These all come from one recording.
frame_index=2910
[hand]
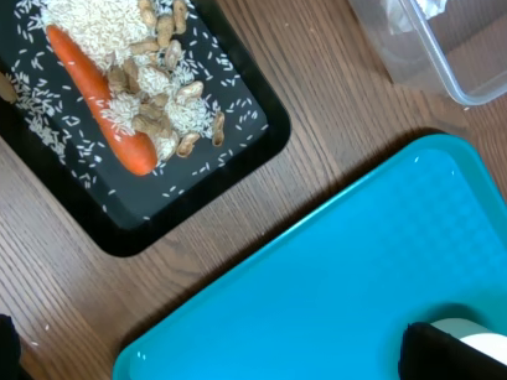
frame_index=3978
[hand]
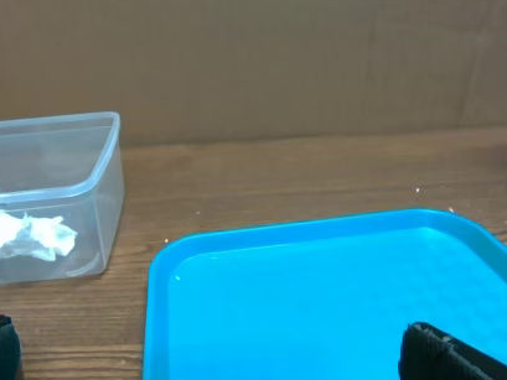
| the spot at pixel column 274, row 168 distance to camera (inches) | 21.2 |
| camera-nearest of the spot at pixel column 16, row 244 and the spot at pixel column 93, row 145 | spot at pixel column 16, row 244 |
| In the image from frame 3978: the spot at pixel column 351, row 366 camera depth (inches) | 10.9 |
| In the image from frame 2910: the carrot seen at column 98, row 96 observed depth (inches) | 11.9 |
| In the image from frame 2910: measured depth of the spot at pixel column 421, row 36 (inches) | 10.3 |
